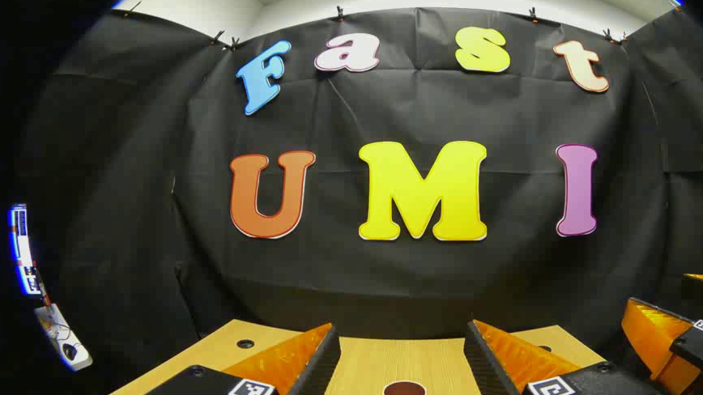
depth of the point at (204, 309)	68 centimeters
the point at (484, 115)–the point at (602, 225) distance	50 centimeters
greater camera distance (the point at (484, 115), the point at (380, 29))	the point at (380, 29)
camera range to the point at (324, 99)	73 centimeters
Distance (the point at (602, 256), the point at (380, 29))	109 centimeters
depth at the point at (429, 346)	52 centimeters
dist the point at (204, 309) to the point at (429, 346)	71 centimeters
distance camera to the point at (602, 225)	46 centimeters
